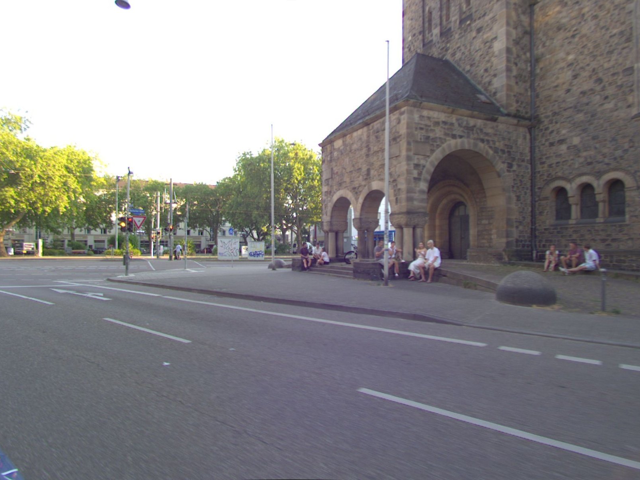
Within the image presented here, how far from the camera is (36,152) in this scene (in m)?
52.3

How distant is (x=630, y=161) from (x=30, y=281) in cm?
2507

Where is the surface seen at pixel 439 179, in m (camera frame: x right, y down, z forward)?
(6.06, -2.99, 20.80)

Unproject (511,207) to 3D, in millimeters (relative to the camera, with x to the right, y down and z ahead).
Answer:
(8276, -1397, 17961)

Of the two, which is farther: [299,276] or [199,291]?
[299,276]

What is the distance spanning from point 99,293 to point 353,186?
11.4 metres

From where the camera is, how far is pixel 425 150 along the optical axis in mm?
15762

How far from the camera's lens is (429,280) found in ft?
45.6

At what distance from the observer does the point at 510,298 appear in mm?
9676

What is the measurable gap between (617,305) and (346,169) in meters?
12.2

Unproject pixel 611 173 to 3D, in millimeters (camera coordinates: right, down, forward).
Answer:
(11006, -2465, 15926)

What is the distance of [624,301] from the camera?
983cm

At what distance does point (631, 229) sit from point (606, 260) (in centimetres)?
134

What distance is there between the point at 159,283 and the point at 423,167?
37.2ft

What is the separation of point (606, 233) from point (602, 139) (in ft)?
11.6

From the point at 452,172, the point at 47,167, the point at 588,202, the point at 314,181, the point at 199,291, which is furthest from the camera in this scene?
the point at 314,181

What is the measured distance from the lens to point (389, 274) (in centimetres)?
1475

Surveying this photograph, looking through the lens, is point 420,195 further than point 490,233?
No

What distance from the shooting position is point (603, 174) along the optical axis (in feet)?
52.9

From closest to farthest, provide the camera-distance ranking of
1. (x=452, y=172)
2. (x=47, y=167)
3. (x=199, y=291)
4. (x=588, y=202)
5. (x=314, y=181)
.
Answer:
(x=199, y=291) < (x=588, y=202) < (x=452, y=172) < (x=47, y=167) < (x=314, y=181)

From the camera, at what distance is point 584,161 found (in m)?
16.8

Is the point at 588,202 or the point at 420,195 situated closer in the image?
the point at 420,195

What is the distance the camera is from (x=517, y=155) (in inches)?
715
